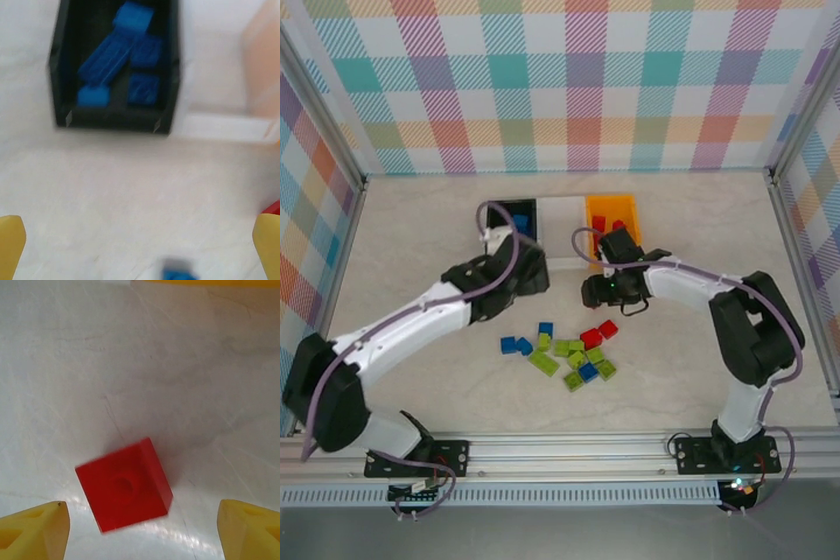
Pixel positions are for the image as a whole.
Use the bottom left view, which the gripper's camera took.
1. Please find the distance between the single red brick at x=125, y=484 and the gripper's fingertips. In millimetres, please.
14 millimetres
